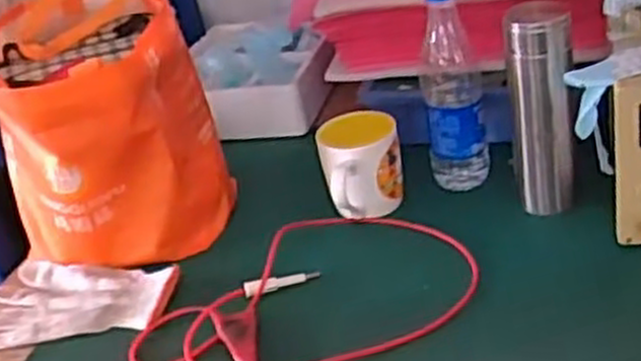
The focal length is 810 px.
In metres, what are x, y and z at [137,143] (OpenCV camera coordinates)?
(-0.170, -0.035, 0.784)

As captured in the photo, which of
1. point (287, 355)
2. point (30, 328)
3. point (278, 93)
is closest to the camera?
point (287, 355)

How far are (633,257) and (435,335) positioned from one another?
0.232 m

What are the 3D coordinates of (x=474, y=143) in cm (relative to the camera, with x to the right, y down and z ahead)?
(15.9, -3.8, 82.9)

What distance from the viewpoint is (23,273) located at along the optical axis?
2.872ft

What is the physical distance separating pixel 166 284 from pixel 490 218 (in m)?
0.333

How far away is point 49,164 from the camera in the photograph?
0.774 m

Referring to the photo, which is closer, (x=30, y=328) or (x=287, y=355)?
(x=287, y=355)

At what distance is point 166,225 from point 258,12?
59.8 centimetres

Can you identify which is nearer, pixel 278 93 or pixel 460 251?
pixel 460 251

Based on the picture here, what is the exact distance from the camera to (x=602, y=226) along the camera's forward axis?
2.573 ft

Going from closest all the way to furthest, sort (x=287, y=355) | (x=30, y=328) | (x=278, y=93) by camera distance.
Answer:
1. (x=287, y=355)
2. (x=30, y=328)
3. (x=278, y=93)

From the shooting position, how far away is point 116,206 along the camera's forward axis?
2.672 ft

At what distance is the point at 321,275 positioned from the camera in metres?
0.783

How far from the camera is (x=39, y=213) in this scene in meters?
0.850

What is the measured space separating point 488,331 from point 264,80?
51.1 centimetres

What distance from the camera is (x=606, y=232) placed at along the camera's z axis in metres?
0.781

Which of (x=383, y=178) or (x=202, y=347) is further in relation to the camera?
(x=383, y=178)

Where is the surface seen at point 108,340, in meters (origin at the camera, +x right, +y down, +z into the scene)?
(-0.189, 0.144, 0.758)

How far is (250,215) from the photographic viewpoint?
89.9 centimetres

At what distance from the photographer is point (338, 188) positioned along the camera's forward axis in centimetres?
80.5

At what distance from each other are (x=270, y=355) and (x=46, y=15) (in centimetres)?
44.3

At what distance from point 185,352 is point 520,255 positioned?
0.346 m
